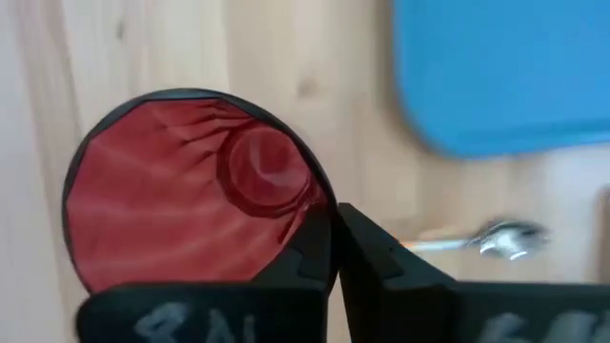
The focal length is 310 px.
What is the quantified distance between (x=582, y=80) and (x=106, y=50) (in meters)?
0.408

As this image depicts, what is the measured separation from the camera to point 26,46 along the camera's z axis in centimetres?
18.2

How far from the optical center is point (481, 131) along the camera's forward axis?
0.884ft

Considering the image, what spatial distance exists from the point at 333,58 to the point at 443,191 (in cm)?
14.9

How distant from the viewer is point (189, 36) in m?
0.205

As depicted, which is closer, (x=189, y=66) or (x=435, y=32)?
(x=189, y=66)

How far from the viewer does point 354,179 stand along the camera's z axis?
0.810ft

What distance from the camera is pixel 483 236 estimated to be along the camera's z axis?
0.287m

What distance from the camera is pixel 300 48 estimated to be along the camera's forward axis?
22.6 cm

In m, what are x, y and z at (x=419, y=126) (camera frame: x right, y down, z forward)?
(0.096, -0.038, 0.256)

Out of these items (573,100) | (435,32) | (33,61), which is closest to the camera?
(33,61)

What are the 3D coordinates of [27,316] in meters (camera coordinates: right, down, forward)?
(-0.176, 0.092, 0.195)

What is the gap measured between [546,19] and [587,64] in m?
0.066

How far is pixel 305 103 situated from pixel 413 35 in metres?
0.105

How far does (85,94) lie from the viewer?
0.632 ft

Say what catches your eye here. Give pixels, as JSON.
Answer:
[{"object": "dark red cup", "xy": [181, 191]}]

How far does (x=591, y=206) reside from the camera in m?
0.322
